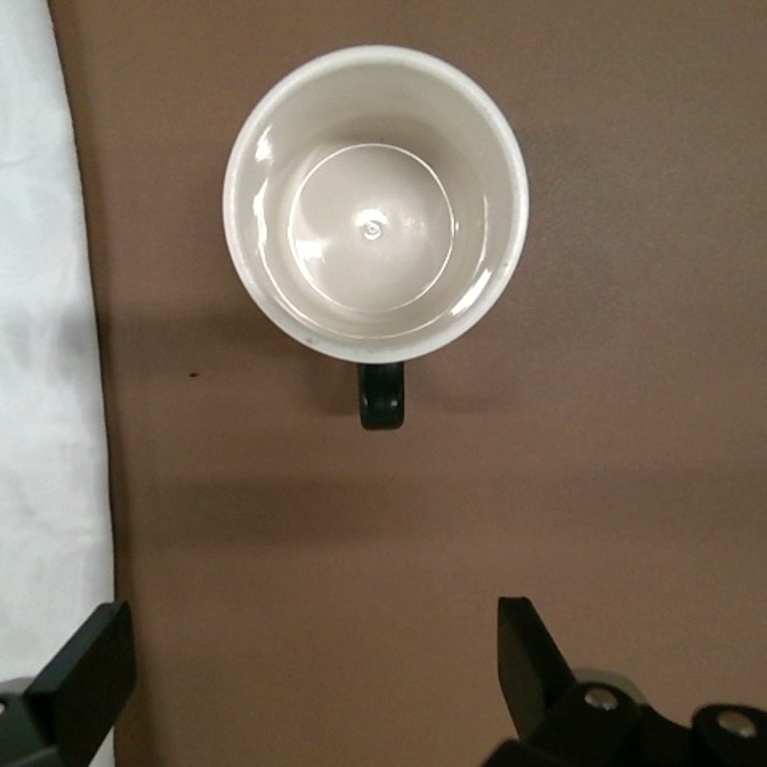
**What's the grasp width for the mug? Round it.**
9cm.

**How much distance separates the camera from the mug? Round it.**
26cm.

